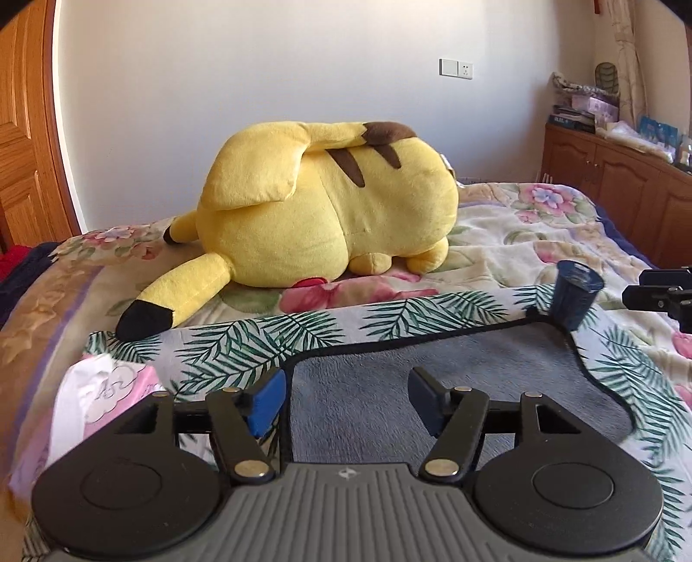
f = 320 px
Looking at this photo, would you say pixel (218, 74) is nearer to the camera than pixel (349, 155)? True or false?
false
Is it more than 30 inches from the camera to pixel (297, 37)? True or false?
true
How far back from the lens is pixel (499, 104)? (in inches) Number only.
47.2
